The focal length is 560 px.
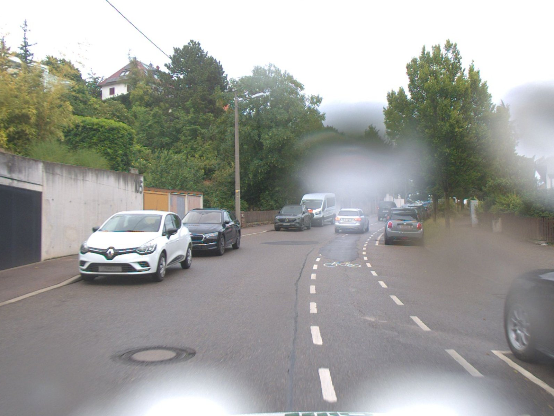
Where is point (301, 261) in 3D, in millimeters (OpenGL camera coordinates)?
(741, -1569, -17058)

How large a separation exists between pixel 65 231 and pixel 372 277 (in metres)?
9.39

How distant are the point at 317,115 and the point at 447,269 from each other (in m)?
34.2

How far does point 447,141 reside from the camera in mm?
24172

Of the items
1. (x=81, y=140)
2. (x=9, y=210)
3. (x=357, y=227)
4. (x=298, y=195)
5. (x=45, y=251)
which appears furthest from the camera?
(x=298, y=195)

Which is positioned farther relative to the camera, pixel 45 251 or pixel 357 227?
pixel 357 227

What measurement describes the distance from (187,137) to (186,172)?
26.0 feet

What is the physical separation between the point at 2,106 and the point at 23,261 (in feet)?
20.7

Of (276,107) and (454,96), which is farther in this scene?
(276,107)

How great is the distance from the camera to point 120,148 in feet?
75.3

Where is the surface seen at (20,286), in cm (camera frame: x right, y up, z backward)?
(-523, -152, -1163)

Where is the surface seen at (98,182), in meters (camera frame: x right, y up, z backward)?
(-6.07, 0.83, -19.25)

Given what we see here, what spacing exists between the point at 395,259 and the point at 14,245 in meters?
11.6

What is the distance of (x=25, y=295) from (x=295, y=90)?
4112 centimetres

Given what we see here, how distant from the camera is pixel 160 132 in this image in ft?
199

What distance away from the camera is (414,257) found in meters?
19.5

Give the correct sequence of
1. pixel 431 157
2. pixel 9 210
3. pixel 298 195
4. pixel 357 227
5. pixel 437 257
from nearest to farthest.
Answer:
pixel 9 210 < pixel 437 257 < pixel 431 157 < pixel 357 227 < pixel 298 195

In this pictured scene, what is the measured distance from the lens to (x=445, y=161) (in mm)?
24170

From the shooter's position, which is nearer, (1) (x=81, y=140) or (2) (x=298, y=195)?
(1) (x=81, y=140)

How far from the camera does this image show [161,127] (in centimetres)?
6049

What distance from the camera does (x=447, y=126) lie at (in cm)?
2375

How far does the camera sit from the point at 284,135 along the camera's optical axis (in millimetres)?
45807

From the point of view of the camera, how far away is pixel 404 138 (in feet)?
84.7
